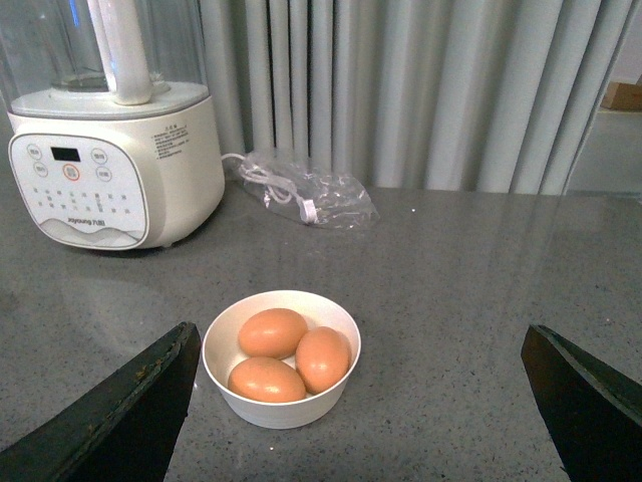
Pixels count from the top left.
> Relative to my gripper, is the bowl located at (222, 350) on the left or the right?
left
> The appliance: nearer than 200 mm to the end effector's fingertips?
nope
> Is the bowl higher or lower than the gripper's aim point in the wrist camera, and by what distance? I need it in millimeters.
down 165
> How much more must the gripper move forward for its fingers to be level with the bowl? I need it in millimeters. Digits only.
160
